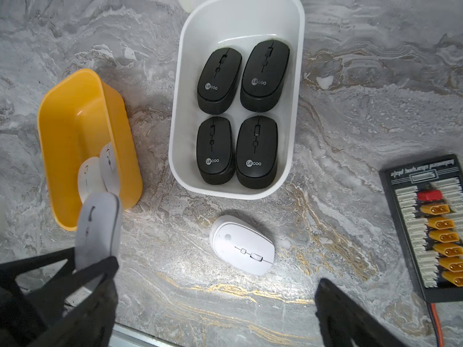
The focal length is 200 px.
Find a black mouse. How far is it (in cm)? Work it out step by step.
Position in the image: (218, 78)
Edges: (209, 113), (228, 47)
Size in the image = sqrt((228 - 209)^2 + (113 - 47)^2) = 69 px
Real size: about 9.9 cm
Distance from the camera = focal length * real size / size in the image = 200 * 9.9 / 69 = 28.7 cm
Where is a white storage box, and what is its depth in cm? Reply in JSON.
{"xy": [234, 24], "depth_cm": 30.3}
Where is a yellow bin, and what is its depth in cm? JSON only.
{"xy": [82, 117], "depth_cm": 42.5}
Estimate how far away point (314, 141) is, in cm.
28.7
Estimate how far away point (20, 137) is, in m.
0.485
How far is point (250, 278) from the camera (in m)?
0.305
